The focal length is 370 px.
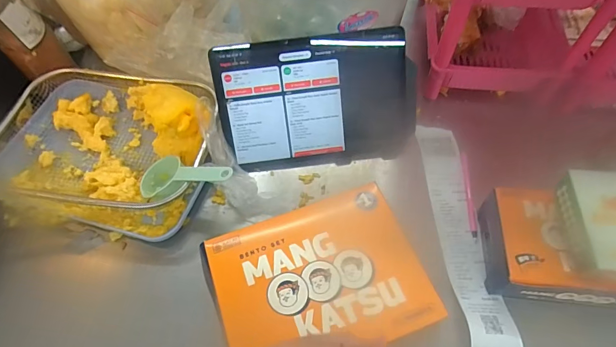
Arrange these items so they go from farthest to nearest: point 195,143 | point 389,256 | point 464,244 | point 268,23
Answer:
point 268,23, point 195,143, point 464,244, point 389,256

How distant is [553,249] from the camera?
1.299 feet

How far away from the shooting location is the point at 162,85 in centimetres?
49.6

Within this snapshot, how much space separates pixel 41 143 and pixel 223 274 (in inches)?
13.99

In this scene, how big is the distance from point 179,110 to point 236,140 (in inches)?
3.21

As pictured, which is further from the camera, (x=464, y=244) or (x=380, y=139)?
(x=380, y=139)

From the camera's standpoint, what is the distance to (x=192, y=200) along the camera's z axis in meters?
0.485

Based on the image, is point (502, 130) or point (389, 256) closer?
point (389, 256)

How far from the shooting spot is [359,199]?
44.8cm

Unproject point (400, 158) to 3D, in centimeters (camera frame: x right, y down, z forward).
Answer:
(13.2, -2.1, 52.7)

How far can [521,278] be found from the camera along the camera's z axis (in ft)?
1.237

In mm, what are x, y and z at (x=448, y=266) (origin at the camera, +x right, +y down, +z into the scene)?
(168, 111, 442)

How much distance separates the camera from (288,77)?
0.482 metres

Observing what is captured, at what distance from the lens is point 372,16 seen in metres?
0.472

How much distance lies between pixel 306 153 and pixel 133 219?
243mm

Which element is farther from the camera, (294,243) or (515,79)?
(515,79)

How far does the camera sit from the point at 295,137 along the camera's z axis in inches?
20.13

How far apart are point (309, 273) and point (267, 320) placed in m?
0.065

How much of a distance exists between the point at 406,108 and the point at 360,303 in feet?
0.883

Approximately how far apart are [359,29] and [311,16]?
12.4 centimetres

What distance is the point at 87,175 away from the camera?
495 mm

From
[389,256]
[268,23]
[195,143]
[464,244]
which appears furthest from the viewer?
[268,23]

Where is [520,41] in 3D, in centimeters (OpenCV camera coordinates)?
(34.6, -21.5, 60.3)
